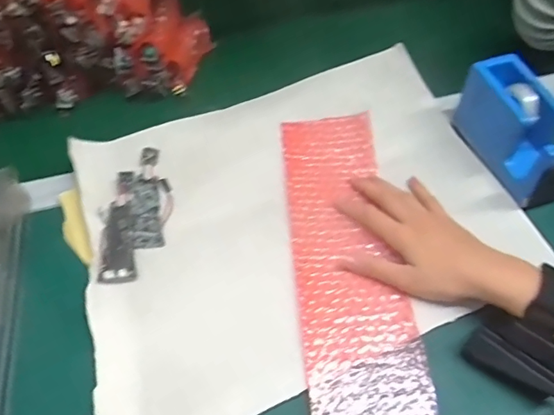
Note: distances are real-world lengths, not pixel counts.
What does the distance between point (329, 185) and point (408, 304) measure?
0.479 feet

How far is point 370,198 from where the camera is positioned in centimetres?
46.8

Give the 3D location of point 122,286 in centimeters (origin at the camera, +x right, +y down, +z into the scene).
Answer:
(-13.8, 7.1, 43.8)

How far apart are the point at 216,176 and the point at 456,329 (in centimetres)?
26.9

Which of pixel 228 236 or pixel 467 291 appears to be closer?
pixel 467 291

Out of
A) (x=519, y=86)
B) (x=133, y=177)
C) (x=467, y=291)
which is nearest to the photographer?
(x=467, y=291)

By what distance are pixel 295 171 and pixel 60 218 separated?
239mm

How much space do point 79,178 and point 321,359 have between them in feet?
0.967

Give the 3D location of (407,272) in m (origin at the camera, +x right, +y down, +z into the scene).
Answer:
(0.110, 0.055, 0.410)

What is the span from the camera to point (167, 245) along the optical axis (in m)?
0.463

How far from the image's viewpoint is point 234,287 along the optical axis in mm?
439

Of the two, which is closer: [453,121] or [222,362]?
[222,362]

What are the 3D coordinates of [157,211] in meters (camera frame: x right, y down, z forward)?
(-0.117, 0.004, 0.481)

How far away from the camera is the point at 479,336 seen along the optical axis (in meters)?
0.364

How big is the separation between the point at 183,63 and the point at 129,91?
74 millimetres

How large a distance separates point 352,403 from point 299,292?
10.0cm

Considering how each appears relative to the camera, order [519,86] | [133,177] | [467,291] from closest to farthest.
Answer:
[467,291]
[519,86]
[133,177]

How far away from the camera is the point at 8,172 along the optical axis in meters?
0.482

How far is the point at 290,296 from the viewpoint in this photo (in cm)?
41.7

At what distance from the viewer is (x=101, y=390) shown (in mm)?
375

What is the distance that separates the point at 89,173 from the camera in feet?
1.602

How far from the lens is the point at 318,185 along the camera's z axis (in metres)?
0.489

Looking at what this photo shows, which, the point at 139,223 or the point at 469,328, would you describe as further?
the point at 139,223
